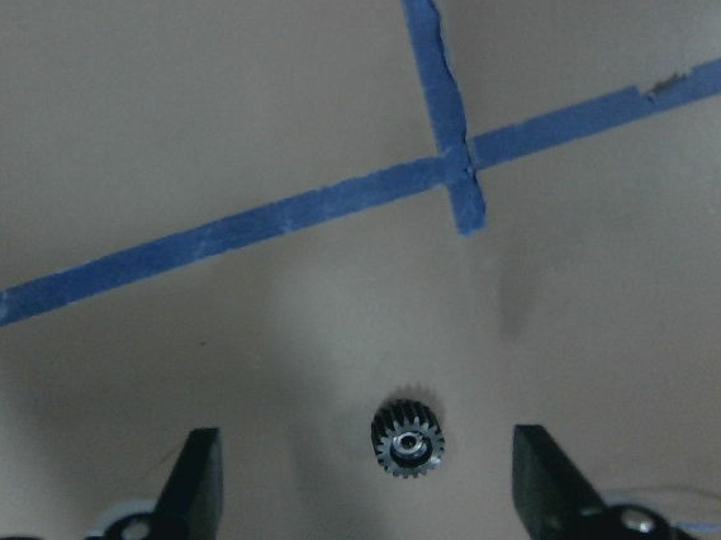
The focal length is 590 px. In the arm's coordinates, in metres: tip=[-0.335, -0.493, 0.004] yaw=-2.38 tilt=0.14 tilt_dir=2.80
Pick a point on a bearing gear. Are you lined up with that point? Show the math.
Bearing gear: at (407, 435)
Where the gripper would land: (352, 398)
Offset right in the image ≈ 0.017 m
Offset up in the image ≈ -0.010 m
Image right, in the arm's axes = (cos(yaw), sin(yaw)) = (cos(-2.38), sin(-2.38)) = (-0.724, -0.690)
Image up, in the arm's axes = (-sin(yaw), cos(yaw)) = (0.690, -0.724)
Move = offset right · image right + offset up · image up = 0.017 · (-0.724, -0.690) + (-0.010) · (0.690, -0.724) = (-0.019, -0.004) m
Target = tip + move = (-0.335, -0.493) + (-0.019, -0.004) = (-0.354, -0.497) m
Distance to move = √((-0.019)² + (-0.004)²) = 0.019 m
Lined up (within 0.02 m)? 0.019 < 0.02, so yes
